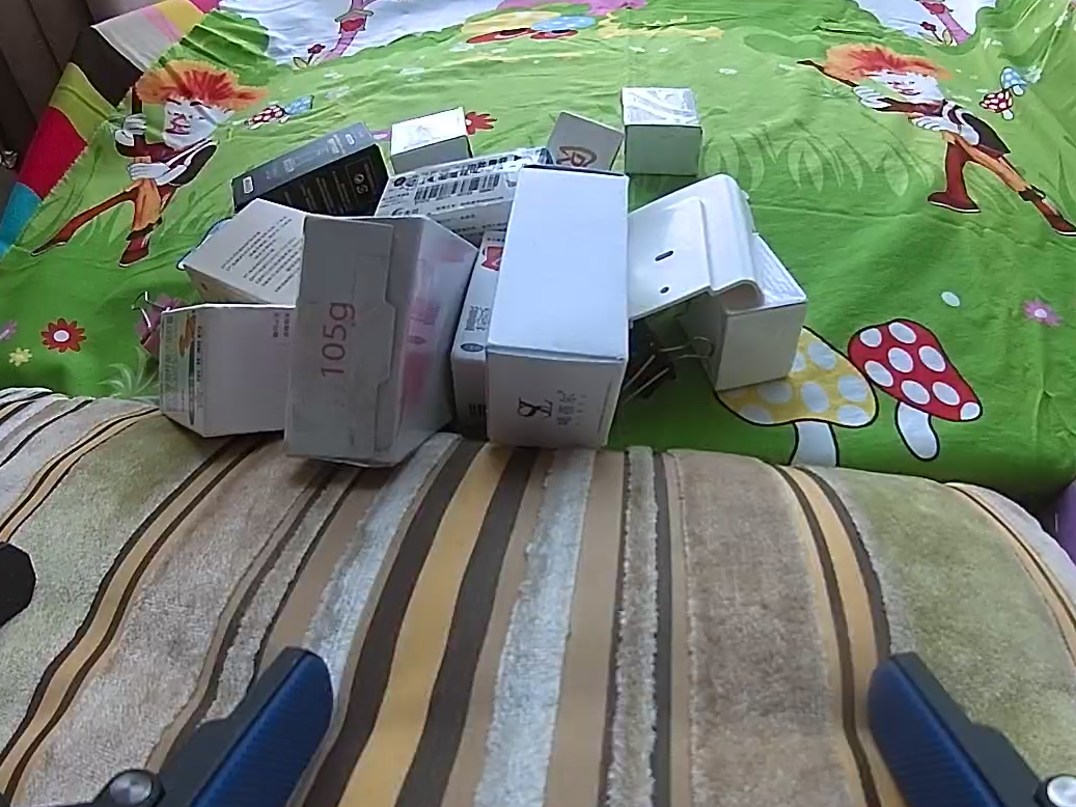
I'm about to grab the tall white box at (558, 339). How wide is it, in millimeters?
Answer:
34 mm
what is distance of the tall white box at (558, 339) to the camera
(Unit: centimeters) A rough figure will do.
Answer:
16 cm
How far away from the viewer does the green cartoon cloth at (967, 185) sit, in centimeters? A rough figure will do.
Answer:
32 cm
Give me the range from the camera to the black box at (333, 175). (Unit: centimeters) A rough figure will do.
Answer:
29 cm
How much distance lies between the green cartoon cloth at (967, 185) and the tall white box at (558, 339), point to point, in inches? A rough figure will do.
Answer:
13 in
